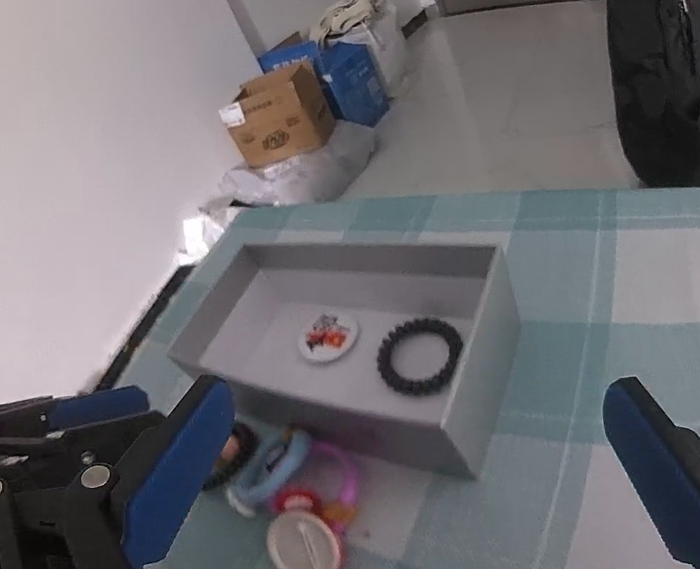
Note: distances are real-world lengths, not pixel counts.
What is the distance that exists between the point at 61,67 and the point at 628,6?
3.732 ft

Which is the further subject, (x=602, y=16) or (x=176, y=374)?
(x=602, y=16)

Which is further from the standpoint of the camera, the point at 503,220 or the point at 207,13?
the point at 207,13

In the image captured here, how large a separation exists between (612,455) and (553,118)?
1160 millimetres

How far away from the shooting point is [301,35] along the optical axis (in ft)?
4.841

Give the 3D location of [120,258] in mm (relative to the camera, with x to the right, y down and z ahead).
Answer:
(-605, -55, 1050)

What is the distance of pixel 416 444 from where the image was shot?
172 mm

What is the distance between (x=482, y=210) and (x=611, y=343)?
14.8 cm

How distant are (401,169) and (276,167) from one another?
1.167 ft

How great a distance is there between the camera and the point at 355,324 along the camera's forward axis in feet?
0.929

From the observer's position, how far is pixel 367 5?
1.264 m

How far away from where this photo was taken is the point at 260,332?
313 mm

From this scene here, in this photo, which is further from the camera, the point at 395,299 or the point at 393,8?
the point at 393,8

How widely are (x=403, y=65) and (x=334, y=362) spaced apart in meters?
1.570

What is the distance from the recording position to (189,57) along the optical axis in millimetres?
1102

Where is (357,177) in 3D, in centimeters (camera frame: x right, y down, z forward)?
(1.7, -30.7, 124.7)

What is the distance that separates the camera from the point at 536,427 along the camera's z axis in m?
0.190

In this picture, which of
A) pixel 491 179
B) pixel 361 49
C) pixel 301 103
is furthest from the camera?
pixel 361 49

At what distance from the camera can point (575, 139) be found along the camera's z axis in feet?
3.218

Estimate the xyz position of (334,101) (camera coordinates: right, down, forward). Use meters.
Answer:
(-0.062, -0.564, 1.298)

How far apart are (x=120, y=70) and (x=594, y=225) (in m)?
1.156

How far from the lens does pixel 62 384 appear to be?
92.5 centimetres

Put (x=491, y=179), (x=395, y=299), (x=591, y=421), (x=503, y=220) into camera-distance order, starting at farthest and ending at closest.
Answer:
(x=491, y=179) → (x=503, y=220) → (x=395, y=299) → (x=591, y=421)
